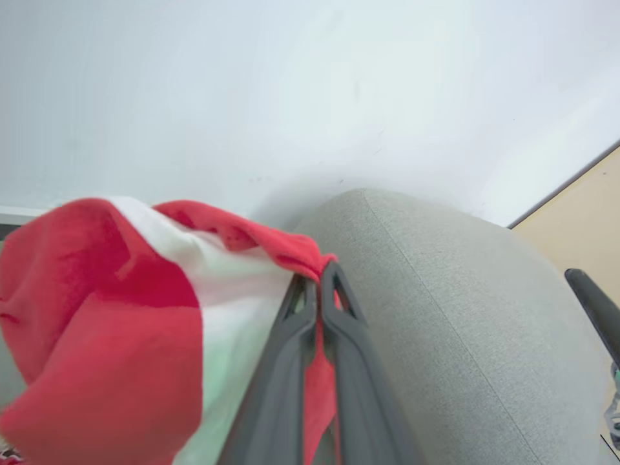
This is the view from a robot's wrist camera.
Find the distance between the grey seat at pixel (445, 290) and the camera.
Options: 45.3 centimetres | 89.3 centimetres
45.3 centimetres
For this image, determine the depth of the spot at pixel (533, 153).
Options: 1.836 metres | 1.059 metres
1.059 metres
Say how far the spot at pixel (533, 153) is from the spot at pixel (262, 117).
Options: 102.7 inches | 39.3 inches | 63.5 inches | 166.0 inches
39.3 inches
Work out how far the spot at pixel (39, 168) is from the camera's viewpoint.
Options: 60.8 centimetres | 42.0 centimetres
42.0 centimetres
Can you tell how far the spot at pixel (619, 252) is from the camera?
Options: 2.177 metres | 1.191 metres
1.191 metres
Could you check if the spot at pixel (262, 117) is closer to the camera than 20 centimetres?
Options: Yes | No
No
